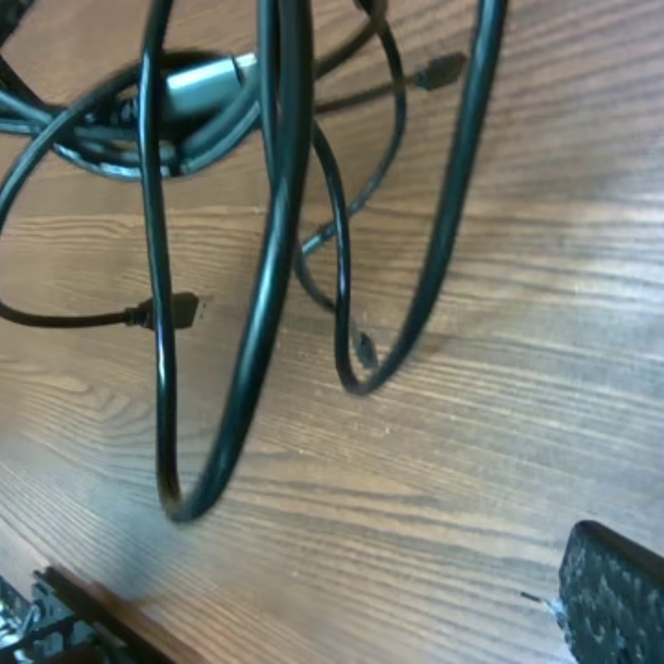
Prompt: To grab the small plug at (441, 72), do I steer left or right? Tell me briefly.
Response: right

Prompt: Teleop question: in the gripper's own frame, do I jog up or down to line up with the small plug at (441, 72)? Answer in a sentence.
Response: The gripper should go up.

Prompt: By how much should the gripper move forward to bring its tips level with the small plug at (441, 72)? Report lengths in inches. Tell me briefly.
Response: 11.2 inches more.

